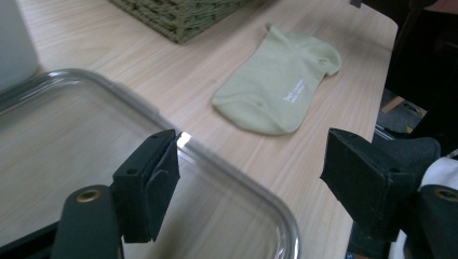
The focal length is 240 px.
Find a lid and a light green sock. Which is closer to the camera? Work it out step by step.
Lid: at (77, 123), depth ≈ 15.2 cm
Light green sock: at (263, 97), depth ≈ 21.3 cm
Comparison: 15.2 < 21.3
Closer to the camera: lid
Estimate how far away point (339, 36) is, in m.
0.328
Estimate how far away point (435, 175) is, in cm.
27.8
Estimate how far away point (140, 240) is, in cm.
7.0
